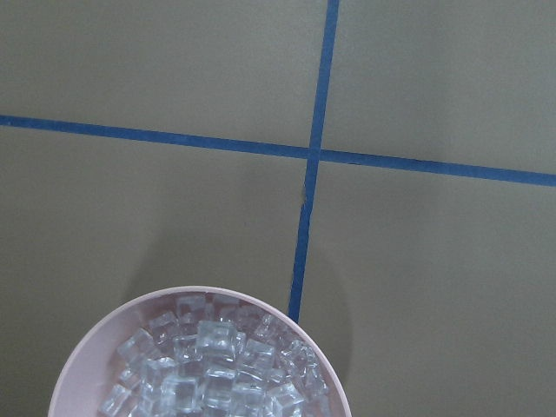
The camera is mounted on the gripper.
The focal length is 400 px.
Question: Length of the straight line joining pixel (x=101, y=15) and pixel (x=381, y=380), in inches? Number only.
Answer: 16.5

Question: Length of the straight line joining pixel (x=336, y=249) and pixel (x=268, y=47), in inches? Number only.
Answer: 7.6

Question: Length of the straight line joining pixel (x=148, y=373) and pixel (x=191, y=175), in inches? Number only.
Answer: 6.6

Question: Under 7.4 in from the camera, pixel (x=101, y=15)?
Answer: No

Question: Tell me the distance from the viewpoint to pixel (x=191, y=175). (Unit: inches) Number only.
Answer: 14.4

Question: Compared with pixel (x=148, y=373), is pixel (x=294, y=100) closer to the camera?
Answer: No

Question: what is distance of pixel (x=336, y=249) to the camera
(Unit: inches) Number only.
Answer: 13.8

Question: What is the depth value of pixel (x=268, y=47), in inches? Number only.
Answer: 14.3

